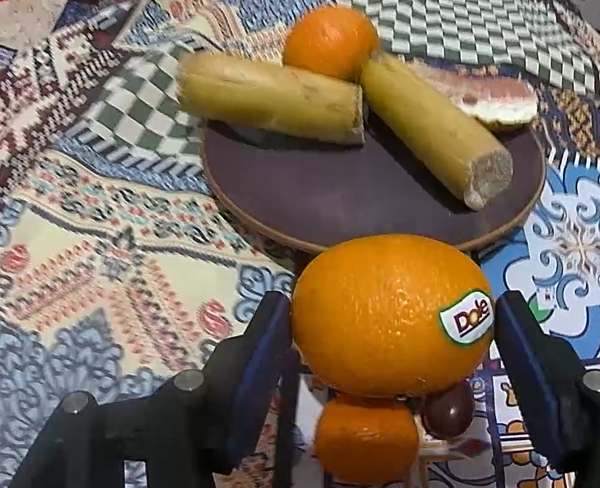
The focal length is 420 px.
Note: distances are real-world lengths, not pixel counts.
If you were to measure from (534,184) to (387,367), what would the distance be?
143 millimetres

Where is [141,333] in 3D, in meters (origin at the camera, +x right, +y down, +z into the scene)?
(-0.069, 0.039, 0.167)

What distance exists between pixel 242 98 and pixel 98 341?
0.462ft

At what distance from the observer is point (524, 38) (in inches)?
12.06

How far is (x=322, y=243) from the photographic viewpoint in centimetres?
17.0

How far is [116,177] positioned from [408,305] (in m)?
0.177

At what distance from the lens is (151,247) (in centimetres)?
19.2

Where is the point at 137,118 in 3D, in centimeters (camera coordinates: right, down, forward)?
(-10.2, -7.1, 23.0)

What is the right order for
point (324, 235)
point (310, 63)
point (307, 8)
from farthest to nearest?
point (307, 8) → point (310, 63) → point (324, 235)

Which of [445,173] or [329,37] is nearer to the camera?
[445,173]

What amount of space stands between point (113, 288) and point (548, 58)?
37.5 cm

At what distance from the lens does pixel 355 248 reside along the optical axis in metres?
0.114

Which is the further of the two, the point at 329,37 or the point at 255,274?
the point at 329,37

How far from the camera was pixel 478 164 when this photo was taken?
0.567 ft

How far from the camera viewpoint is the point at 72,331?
165 mm

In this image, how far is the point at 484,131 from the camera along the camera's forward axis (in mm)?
180

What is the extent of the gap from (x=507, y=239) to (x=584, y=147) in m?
0.119

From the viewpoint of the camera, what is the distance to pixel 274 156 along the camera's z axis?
0.741 ft

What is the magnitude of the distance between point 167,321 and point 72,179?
3.76 inches

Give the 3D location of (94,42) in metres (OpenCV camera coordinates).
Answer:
(-0.177, -0.151, 0.279)

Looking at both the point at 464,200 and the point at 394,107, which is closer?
the point at 464,200

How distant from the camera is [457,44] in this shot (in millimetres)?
305

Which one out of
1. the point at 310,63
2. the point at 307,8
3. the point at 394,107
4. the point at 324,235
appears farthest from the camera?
the point at 307,8
